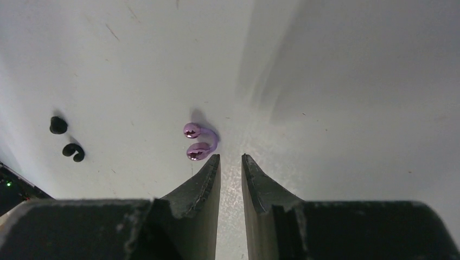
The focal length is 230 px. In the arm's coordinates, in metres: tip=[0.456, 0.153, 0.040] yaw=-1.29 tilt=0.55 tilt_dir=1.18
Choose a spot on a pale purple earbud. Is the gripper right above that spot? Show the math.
Pale purple earbud: pixel (198, 152)
Going straight down, the gripper lands at: (246, 138)
Offset right in the image ≈ -0.035 m
Offset up in the image ≈ -0.016 m
Image right, in the arm's axes = (cos(yaw), sin(yaw)) = (cos(-1.29), sin(-1.29)) = (0.277, -0.961)
Image up, in the arm's axes = (-sin(yaw), cos(yaw)) = (0.961, 0.277)
Move = offset right × image right + offset up × image up = -0.035 × (0.277, -0.961) + (-0.016) × (0.961, 0.277) = (-0.025, 0.029) m
New position = tip + move = (0.456, 0.153) + (-0.025, 0.029) = (0.431, 0.182) m
Distance to move = √((-0.025)² + 0.029²) = 0.038 m
Lined up (within 0.02 m)? 0.038 ≥ 0.02, so no
